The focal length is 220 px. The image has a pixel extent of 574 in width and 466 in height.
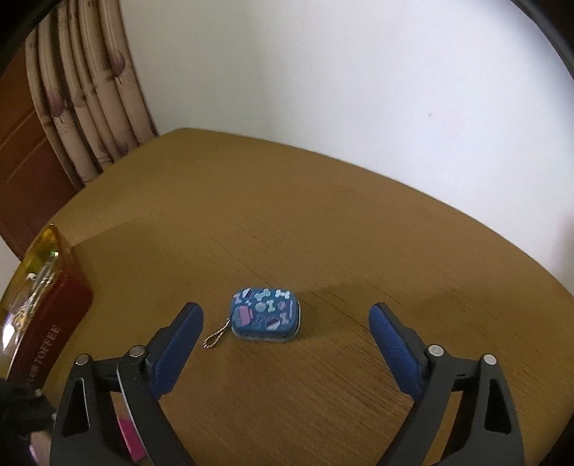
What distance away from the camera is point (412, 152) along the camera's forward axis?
219mm

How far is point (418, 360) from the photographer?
63mm

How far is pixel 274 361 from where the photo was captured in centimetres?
14.0

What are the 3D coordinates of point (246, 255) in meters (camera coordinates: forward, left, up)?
(0.205, 0.034, -0.013)

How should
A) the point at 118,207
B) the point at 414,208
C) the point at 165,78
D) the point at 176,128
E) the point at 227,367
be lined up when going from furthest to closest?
the point at 176,128 > the point at 165,78 > the point at 118,207 > the point at 414,208 > the point at 227,367

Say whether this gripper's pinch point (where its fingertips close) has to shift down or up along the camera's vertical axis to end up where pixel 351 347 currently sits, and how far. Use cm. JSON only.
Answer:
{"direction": "down", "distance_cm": 3.8}

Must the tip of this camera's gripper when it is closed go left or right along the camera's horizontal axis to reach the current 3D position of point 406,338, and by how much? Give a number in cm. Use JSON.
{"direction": "right", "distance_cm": 5.1}

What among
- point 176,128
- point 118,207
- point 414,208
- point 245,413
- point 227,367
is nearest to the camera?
point 245,413

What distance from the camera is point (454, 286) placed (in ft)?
0.50

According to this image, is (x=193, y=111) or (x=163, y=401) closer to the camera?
(x=163, y=401)

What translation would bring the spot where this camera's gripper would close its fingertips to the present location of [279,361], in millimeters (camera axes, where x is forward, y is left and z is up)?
(10, 3, -47)

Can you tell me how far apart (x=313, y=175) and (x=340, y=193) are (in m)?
0.05

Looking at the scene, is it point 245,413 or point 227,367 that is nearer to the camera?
point 245,413

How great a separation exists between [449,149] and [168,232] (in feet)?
1.14

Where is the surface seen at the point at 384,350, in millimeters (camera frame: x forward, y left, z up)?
(91, -50, -53)

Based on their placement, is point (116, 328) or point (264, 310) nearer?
point (264, 310)

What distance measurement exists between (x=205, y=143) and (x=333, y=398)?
0.48 meters

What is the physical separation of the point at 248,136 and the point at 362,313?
0.39 metres

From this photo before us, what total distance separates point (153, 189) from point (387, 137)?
14.37 inches

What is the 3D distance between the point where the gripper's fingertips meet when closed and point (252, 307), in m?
0.02

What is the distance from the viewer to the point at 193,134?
476 millimetres

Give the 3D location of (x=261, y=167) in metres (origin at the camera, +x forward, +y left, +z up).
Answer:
(0.307, 0.030, 0.109)

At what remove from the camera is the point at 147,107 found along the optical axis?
0.67 metres

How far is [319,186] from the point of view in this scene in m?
0.26

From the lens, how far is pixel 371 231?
8.07 inches

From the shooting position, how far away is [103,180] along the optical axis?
0.44m

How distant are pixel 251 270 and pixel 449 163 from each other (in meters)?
0.25
